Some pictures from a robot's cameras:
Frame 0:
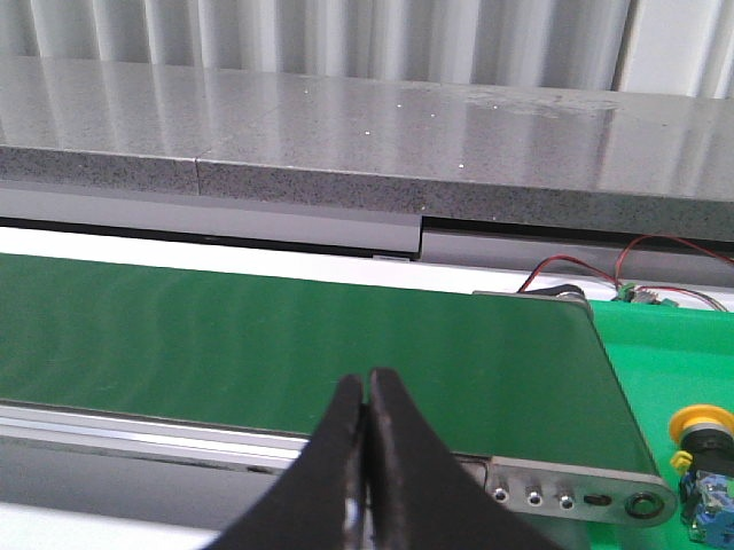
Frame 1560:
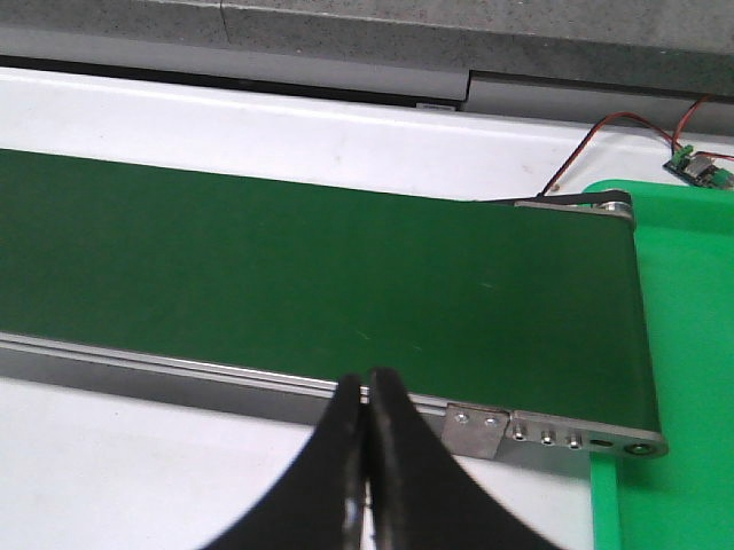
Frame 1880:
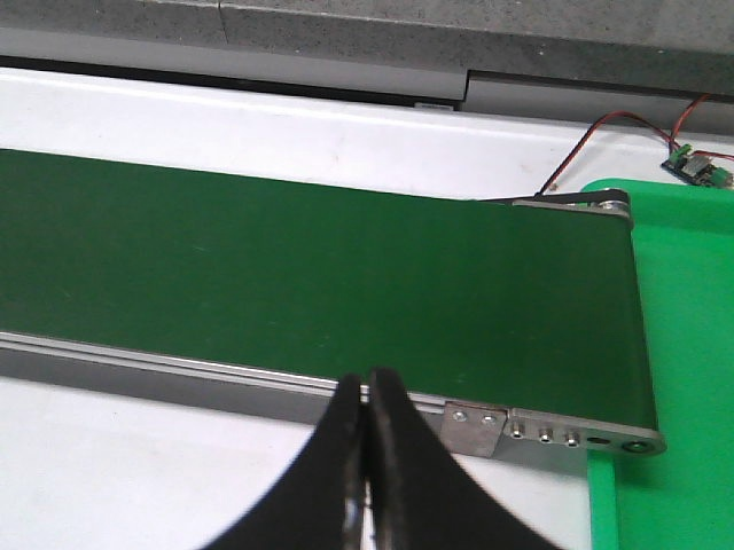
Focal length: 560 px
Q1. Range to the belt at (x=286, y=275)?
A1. 35.4cm

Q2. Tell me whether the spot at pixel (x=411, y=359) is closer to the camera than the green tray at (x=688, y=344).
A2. Yep

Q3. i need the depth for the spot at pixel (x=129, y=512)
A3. 33.6cm

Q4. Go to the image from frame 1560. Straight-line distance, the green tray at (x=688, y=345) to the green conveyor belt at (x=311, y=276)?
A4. 26.5cm

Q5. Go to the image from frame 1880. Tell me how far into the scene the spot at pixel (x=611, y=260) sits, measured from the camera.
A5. 35.7cm

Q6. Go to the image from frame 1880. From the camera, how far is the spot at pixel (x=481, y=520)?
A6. 6.4cm

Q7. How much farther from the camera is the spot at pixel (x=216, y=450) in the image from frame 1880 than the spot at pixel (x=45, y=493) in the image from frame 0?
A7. 5.7cm

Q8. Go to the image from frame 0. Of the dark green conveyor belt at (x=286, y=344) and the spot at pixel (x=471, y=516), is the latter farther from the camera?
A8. Nope

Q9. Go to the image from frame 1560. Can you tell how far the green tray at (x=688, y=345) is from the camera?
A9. 39.4cm

